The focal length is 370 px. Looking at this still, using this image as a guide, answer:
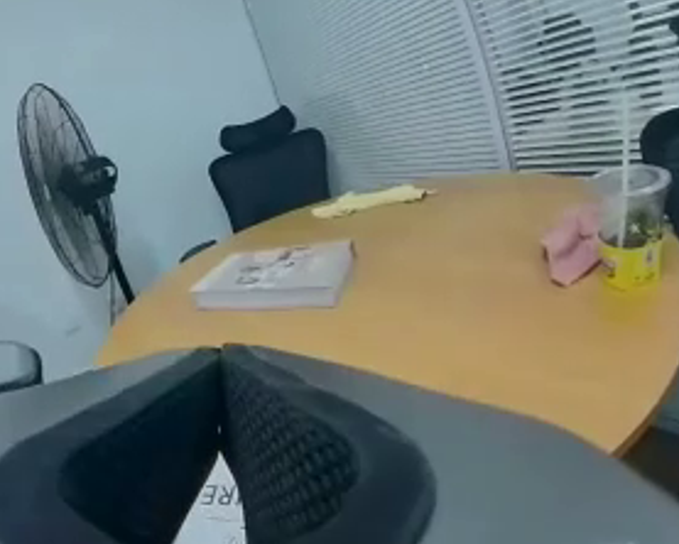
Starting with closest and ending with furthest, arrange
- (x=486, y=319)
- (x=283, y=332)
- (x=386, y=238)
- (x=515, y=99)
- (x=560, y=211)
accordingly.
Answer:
(x=486, y=319), (x=283, y=332), (x=560, y=211), (x=386, y=238), (x=515, y=99)

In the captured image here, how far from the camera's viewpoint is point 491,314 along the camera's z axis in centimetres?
48.0

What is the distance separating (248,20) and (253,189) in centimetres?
94.2

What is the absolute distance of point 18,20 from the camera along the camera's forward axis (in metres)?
1.044

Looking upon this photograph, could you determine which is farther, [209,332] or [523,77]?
[523,77]

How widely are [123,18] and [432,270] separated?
183.8cm

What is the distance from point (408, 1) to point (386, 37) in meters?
0.151

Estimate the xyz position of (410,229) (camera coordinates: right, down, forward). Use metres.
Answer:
(0.149, -0.085, 0.797)

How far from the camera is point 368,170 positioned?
146.3 centimetres

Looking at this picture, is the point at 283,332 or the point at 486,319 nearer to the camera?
the point at 486,319

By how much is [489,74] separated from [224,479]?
103.2cm

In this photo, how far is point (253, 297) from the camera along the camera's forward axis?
0.629 metres

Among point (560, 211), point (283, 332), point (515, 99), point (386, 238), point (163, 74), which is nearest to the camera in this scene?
point (283, 332)

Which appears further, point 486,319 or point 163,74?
point 163,74

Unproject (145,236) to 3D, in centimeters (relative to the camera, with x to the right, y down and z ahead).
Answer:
(-93.5, -14.0, 165.7)

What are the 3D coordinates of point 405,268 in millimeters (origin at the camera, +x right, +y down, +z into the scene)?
(110, -5, 646)

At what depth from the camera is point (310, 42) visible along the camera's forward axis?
132.9 centimetres

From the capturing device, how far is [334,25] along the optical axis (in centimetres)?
118.0

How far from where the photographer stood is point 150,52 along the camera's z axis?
4.704 ft

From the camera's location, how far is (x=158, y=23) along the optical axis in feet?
4.630

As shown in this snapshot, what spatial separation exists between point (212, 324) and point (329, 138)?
116.4 cm

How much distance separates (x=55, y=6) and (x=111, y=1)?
299 mm

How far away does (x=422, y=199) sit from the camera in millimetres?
945
